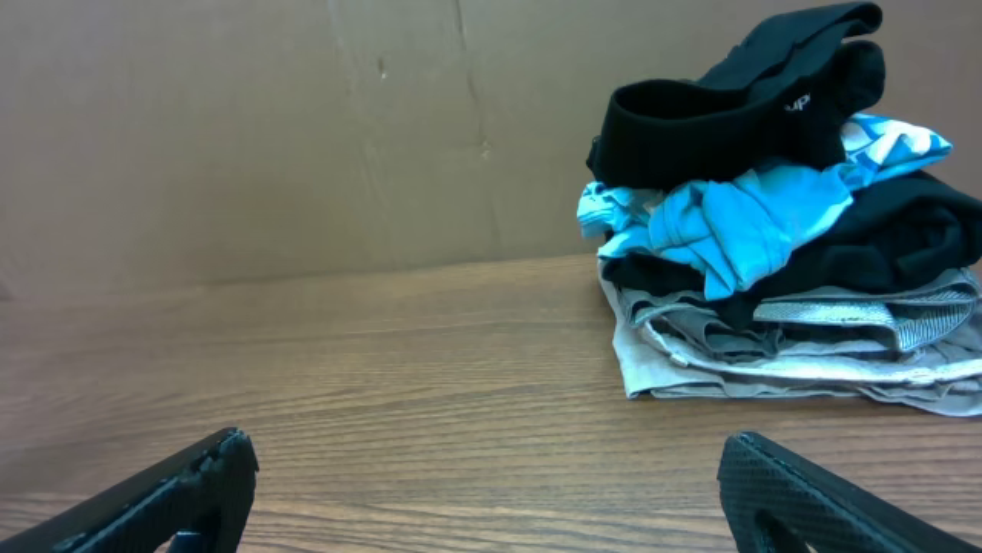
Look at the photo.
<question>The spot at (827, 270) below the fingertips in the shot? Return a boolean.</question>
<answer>False.</answer>
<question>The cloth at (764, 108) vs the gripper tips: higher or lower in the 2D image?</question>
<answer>In the 2D image, the cloth at (764, 108) appears higher than the gripper tips.</answer>
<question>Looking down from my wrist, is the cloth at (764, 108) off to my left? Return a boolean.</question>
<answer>false</answer>
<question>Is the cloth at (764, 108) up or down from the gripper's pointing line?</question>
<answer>It's up in the gripper's frame.</answer>
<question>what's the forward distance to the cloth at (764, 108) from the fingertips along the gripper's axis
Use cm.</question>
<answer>The cloth at (764, 108) is 23.1 cm ahead.</answer>
